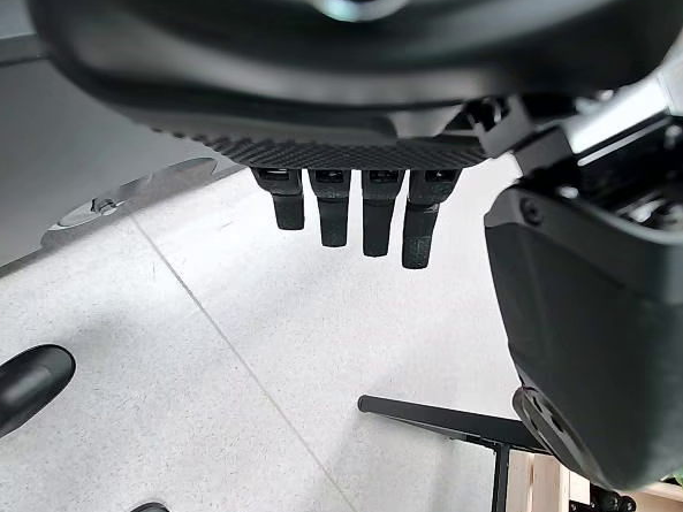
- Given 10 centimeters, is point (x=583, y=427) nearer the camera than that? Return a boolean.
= true
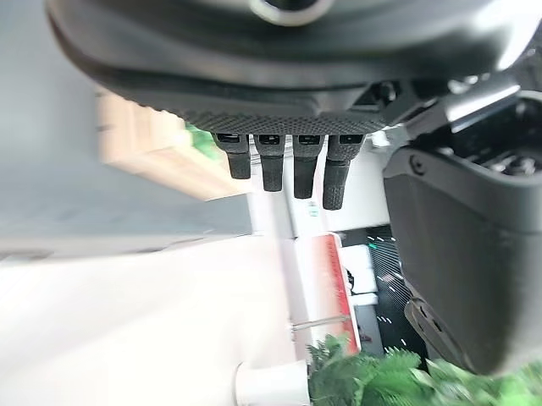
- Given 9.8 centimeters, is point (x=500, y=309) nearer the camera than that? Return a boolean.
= true
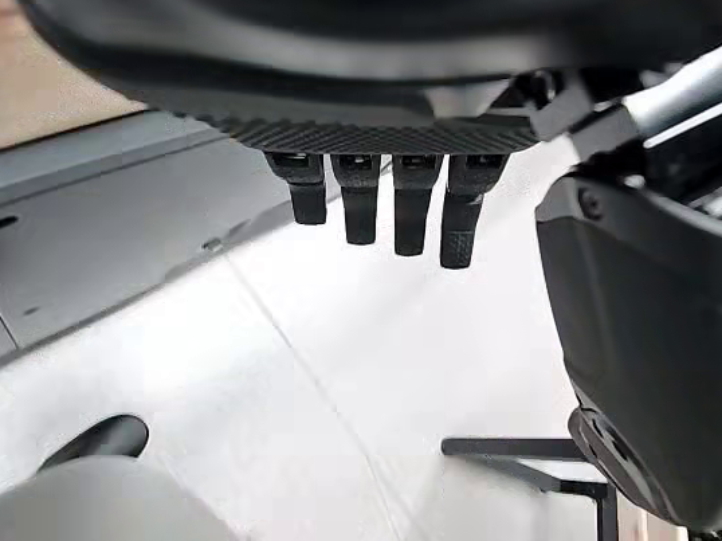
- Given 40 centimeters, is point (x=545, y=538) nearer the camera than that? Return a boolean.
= false
